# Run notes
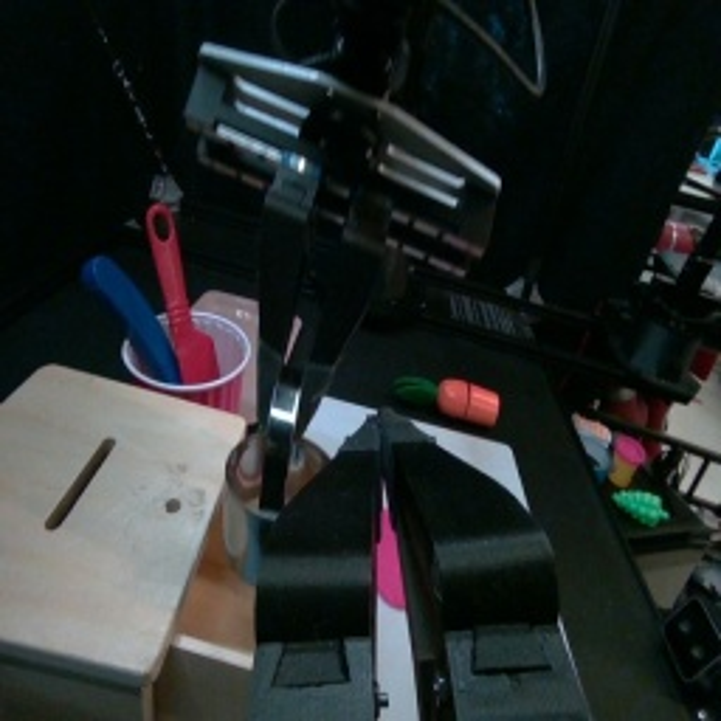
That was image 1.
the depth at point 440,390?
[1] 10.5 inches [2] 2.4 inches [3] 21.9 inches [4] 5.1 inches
3
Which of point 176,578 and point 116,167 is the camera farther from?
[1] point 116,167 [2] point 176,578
1
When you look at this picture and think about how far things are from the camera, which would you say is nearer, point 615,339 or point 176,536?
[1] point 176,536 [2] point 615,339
1
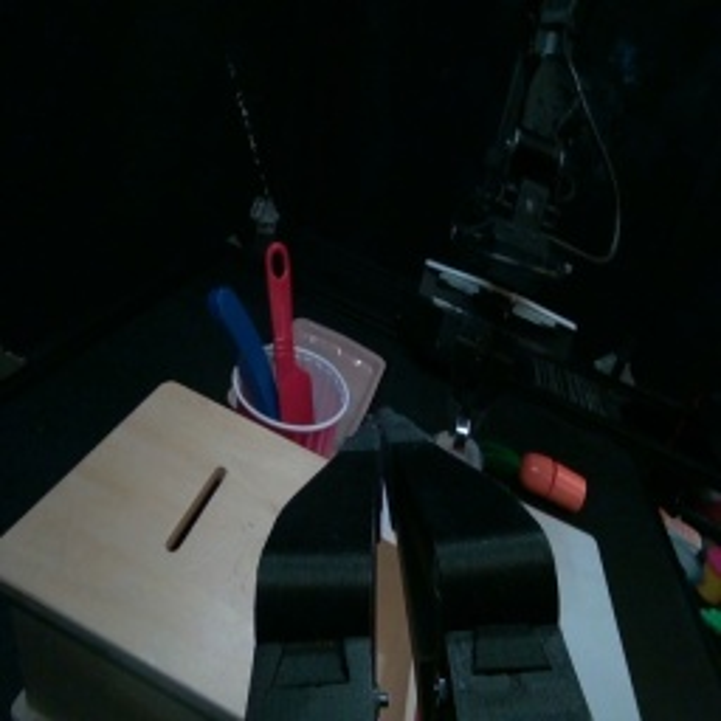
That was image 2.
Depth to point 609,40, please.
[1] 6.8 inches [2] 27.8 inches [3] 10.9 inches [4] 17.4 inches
2
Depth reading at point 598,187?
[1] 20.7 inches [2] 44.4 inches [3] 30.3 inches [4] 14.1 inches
3
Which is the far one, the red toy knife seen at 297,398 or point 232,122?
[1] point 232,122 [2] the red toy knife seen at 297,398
1
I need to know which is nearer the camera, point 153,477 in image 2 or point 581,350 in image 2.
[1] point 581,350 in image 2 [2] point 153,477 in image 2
2
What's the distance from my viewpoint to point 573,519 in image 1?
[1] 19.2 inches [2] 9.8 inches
1
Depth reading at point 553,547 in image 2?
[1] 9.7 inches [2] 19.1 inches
2
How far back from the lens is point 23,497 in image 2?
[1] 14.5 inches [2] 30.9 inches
1
